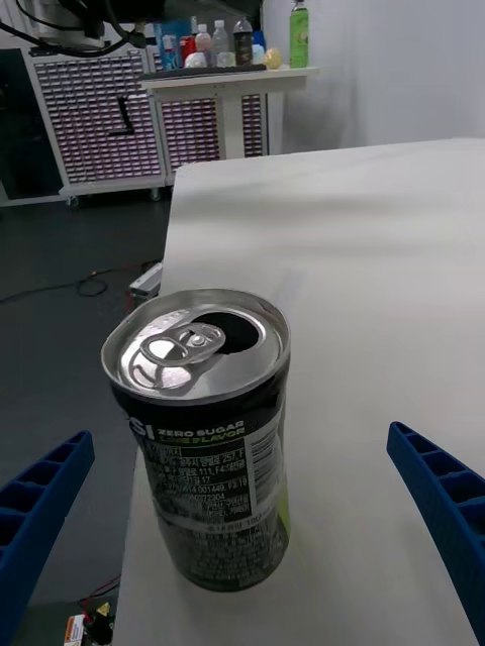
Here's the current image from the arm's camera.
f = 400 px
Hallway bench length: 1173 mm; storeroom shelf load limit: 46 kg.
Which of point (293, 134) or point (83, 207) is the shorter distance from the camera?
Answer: point (293, 134)
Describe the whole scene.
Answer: A dark drink can with its top opened stands near the edge of a long white table, with a blue gripper finger on each side. Behind it, bottles and other items sit on a raised stand, in front of racks filled with rows of small compartments. The floor is dark, with some cables lying on it.
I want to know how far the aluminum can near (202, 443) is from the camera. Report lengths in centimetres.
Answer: 10 cm
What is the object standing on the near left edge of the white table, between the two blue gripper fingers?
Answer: An opened black drink can
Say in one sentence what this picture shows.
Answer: An opened black zero sugar, lime flavor drink can stands on a white table between two blue gripper fingers.
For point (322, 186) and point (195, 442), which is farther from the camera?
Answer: point (322, 186)
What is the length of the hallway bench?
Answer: The hallway bench is 1173 mm long.
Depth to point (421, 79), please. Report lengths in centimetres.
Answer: 97 cm
